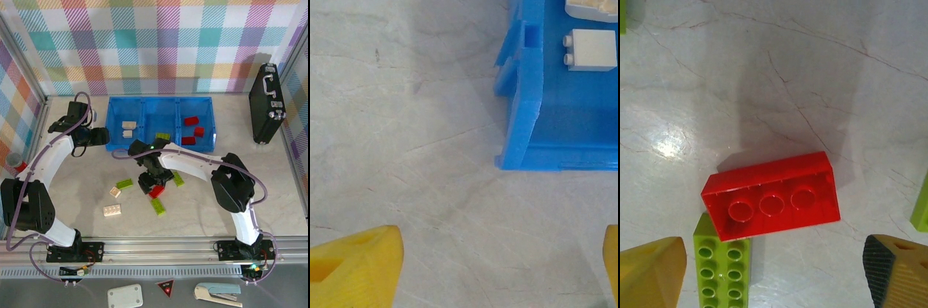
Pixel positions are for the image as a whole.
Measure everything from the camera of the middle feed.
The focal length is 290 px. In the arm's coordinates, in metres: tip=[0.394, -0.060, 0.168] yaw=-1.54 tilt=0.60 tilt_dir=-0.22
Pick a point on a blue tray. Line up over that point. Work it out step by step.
Blue tray: pixel (523, 117)
Going straight down, the gripper lands at: (471, 198)
Gap right in the picture ≈ 0.019 m
Gap up in the picture ≈ 0.048 m
Picture right, in the arm's axes = (cos(yaw), sin(yaw)) = (cos(-1.54), sin(-1.54)) = (0.031, -1.000)
Picture up, in the arm's axes = (-sin(yaw), cos(yaw)) = (1.000, 0.031)
Move = gap right × picture right + gap up × picture up = 0.019 × (0.031, -1.000) + 0.048 × (1.000, 0.031) = (0.049, -0.018) m
New position = tip + move = (0.394, -0.060) + (0.049, -0.018) = (0.443, -0.078) m
Length of the move = √(0.049² + (-0.018)²) = 0.052 m
Lined up already (within 0.02 m)? 0.052 ≥ 0.02, so no
